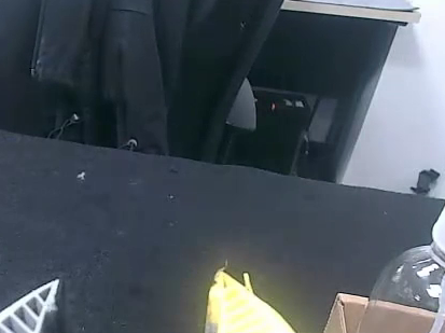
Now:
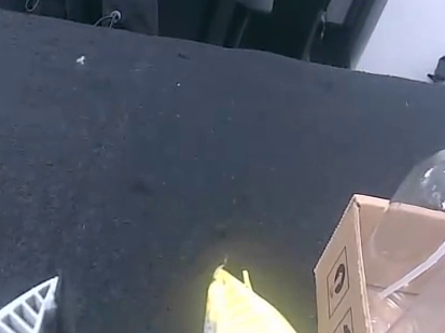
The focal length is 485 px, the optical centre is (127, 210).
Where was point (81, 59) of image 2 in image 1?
[81, 175]
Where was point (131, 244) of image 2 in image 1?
out of view
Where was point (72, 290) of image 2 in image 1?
out of view
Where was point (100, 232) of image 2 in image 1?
out of view
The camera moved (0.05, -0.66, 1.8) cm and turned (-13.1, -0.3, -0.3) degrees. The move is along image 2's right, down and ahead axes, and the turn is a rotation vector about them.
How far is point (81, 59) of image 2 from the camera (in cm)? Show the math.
Match in image 1: (81, 175)
Lens distortion: small
Corrected for the turn = (81, 175) rotated by (13.1, 0.3, 0.3) degrees = (82, 59)
Disparity in x = 82 - 81 = 1 px, too small to triangulate
Estimated depth ≈ 44.6 cm
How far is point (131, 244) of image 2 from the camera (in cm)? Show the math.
Match in image 1: out of view, so can't triangulate
Estimated depth ≈ 28.8 cm
